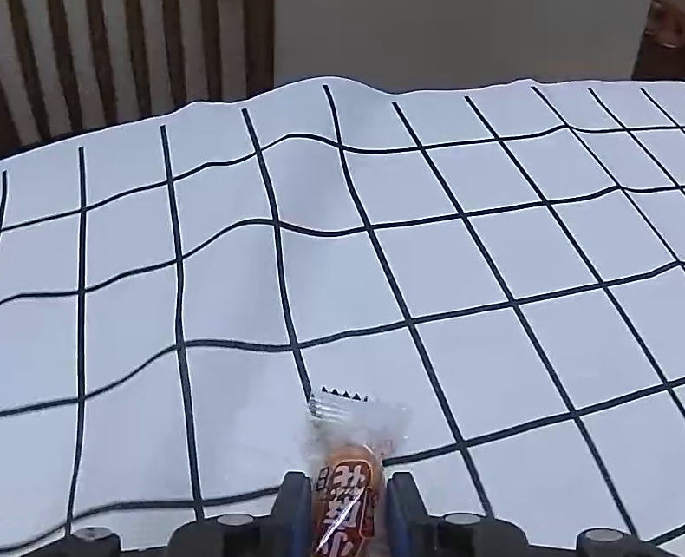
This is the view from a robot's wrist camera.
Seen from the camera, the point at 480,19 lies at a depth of 101 centimetres.
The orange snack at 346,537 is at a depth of 13 centimetres.
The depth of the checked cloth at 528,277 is 22 centimetres.
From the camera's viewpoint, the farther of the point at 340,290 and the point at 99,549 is the point at 340,290.
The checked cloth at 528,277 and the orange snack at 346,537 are 13 centimetres apart.
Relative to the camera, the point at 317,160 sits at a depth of 25 centimetres.
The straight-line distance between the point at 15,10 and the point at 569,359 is 83 centimetres.
